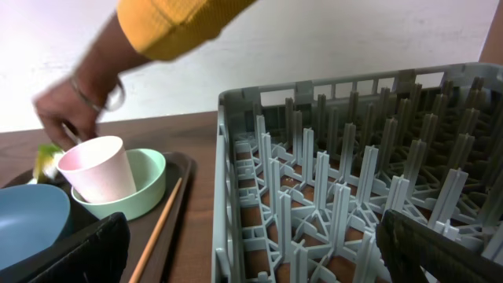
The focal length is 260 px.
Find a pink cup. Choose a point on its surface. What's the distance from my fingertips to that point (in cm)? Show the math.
Where the fingertips would meet: pixel (248, 234), depth ≈ 9.5 cm
Pink cup: pixel (95, 168), depth ≈ 30.7 cm
Forward = object depth - fingertip depth = 30.7 - 9.5 = 21.2 cm
Right of the fingertips ≈ -18.6 cm
Down from the fingertips ≈ -0.1 cm
Distance = √(forward² + right² + down²) = √(21.2² + (-18.6)² + (-0.1)²) = 28.2 cm
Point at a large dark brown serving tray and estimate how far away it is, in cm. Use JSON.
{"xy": [181, 165], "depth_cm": 43.5}
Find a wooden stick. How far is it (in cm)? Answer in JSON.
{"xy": [142, 262], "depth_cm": 28.1}
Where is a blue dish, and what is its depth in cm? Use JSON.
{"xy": [34, 203], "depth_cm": 34.0}
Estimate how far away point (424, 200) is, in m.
0.31
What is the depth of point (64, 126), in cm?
35.4
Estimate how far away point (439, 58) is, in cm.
57.4
